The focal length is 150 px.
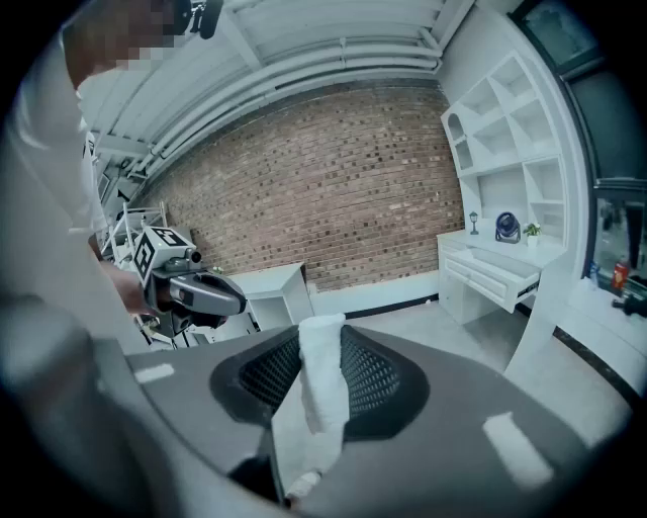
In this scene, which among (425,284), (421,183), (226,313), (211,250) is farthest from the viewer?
(211,250)

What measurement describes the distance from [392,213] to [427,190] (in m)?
0.44

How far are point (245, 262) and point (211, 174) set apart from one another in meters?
1.13

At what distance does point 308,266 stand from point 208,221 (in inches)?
53.34

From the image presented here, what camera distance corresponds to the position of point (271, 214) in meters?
1.49

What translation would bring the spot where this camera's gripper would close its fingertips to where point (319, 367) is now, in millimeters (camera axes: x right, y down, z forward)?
(3, 31, -8)

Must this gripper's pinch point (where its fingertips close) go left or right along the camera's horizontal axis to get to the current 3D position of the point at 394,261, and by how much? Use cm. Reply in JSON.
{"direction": "right", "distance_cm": 72.2}

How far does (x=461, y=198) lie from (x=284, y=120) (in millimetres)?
2016

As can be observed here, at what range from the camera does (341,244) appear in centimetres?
150.0

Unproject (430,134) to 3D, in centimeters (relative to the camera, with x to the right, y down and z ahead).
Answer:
(107.3, -123.1, 113.1)

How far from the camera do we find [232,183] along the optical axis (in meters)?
1.45

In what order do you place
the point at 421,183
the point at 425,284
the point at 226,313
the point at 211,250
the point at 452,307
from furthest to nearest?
the point at 211,250 > the point at 425,284 > the point at 421,183 > the point at 452,307 > the point at 226,313

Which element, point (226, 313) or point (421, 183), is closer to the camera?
point (226, 313)

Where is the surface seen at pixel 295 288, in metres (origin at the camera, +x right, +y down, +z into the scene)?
(-0.246, 0.288, 1.258)

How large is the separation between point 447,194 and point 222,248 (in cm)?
257.0

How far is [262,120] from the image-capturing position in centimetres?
125.6

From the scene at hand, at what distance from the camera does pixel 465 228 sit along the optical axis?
1194 mm

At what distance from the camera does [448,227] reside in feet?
4.39

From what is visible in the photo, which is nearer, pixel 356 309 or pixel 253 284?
pixel 253 284

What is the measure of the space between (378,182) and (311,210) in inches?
27.31

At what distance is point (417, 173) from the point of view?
1.26 m

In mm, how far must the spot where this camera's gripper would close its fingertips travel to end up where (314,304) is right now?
1632

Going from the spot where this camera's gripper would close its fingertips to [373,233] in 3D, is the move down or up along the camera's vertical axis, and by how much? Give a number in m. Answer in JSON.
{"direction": "up", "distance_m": 0.262}

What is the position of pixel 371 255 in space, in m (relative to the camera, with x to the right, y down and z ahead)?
(0.468, 0.008, 1.495)

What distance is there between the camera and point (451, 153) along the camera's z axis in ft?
3.76

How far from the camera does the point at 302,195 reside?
1.42 meters
